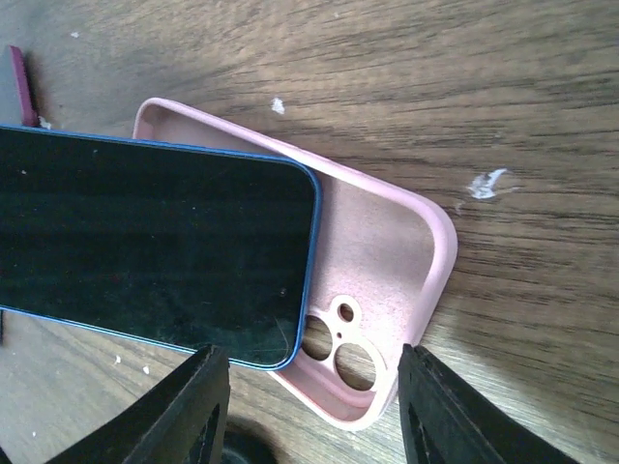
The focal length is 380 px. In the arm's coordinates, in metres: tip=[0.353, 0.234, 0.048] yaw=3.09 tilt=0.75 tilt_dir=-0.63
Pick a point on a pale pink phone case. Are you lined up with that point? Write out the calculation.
Pale pink phone case: pixel (388, 244)
Where the gripper would land if lowered vertically: (373, 336)
Gap right in the image ≈ 0.005 m
Gap up in the image ≈ 0.029 m
Image right, in the arm's axes = (cos(yaw), sin(yaw)) = (cos(3.09), sin(3.09)) = (-0.999, 0.052)
Image up, in the arm's axes = (-sin(yaw), cos(yaw)) = (-0.052, -0.999)
Move = gap right * image right + gap up * image up = 0.005 * (-0.999, 0.052) + 0.029 * (-0.052, -0.999) = (-0.007, -0.029) m
Goal = tip + move = (0.353, 0.234) + (-0.007, -0.029) = (0.346, 0.205) m
Distance to move = sqrt((-0.007)^2 + (-0.029)^2) = 0.030 m
Lined up (within 0.02 m)? 0.030 >= 0.02, so no
